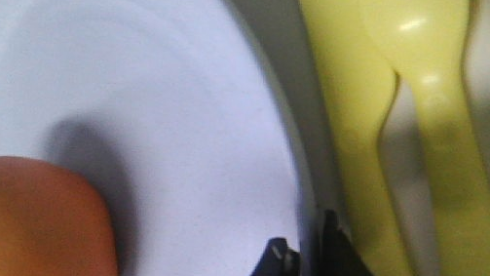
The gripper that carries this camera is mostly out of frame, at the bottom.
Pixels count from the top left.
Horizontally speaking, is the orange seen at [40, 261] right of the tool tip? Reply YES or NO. NO.
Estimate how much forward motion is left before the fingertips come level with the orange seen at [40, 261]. 2.4 cm ahead.
